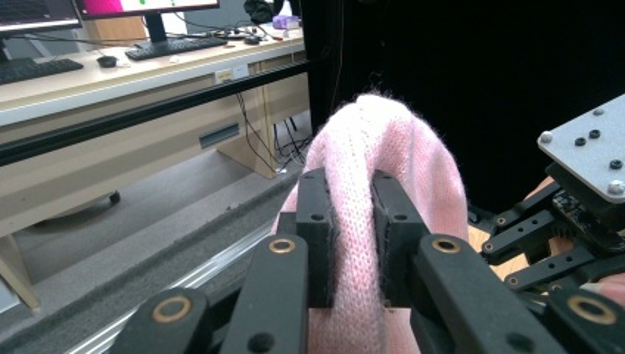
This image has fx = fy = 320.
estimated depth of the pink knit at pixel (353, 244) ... 8.3cm
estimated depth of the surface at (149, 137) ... 127.6cm
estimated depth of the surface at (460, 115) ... 123.1cm
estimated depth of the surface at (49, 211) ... 111.3cm
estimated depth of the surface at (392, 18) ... 124.3cm
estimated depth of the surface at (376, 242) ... 8.5cm
